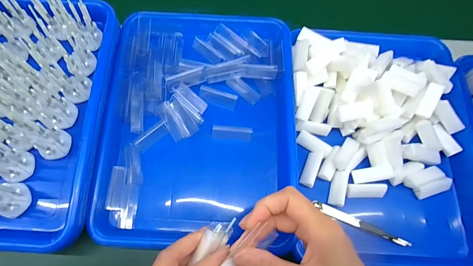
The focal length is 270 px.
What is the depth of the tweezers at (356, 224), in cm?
34.4
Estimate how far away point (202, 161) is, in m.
0.35
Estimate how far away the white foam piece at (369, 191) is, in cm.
35.8
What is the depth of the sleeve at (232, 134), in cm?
37.6
